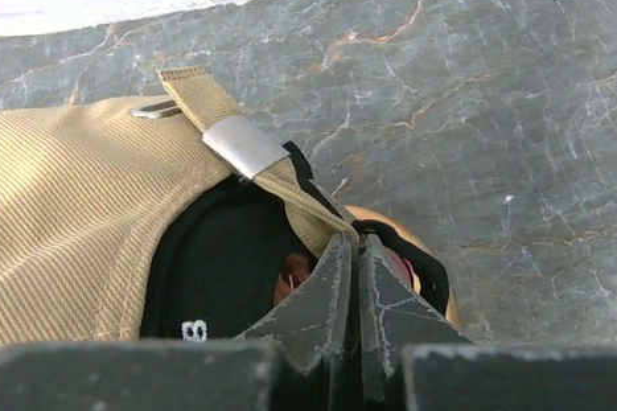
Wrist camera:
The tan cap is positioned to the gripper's left.
